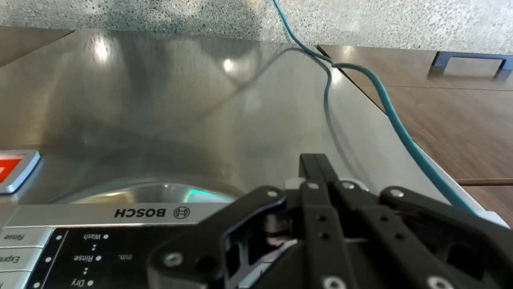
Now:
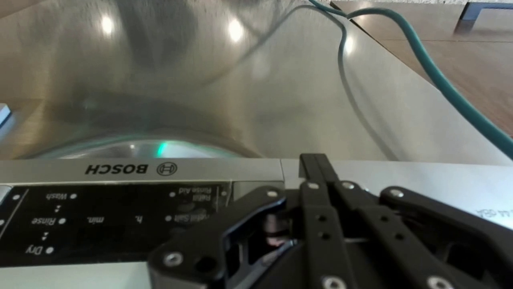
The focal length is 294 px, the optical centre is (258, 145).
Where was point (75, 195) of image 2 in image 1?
[107, 235]
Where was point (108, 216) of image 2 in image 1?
[135, 254]
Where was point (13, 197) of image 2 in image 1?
[56, 237]
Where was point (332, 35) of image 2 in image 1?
[318, 74]
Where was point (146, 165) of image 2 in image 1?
[164, 209]
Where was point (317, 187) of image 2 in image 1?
on the gripper
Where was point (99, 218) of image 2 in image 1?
[128, 255]
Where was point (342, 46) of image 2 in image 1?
[327, 90]
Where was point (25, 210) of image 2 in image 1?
[67, 249]
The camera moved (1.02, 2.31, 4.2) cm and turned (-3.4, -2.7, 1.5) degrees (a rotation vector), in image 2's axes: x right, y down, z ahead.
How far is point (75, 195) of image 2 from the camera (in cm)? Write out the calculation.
In image 1: (107, 235)
Lens distortion: small
With the camera's turn undone = (107, 235) rotated by (3.4, 2.7, -1.5) degrees = (128, 218)
Shift in x = 128 − 75 = 53 px
Pixels from centre = 128 − 258 = -130 px
Depth = (focal length × move right − pixels from centre × move ahead) ÷ shift = (294 × 1.02 − (-130) × 4.2) ÷ 53 = (299.88 − (-546)) ÷ 53 = 845.88 ÷ 53 = 16.0 cm
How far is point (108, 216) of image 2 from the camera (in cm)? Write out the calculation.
In image 1: (135, 254)
Lens distortion: small
With the camera's turn undone = (135, 254) rotated by (3.4, 2.7, -1.5) degrees = (156, 236)
Shift in x = 156 − 108 = 48 px
Pixels from centre = 156 − 258 = -102 px
Depth = (focal length × move right − pixels from centre × move ahead) ÷ shift = (294 × 1.02 − (-102) × 4.2) ÷ 48 = (299.88 − (-428.4)) ÷ 48 = 728.28 ÷ 48 = 15.2 cm
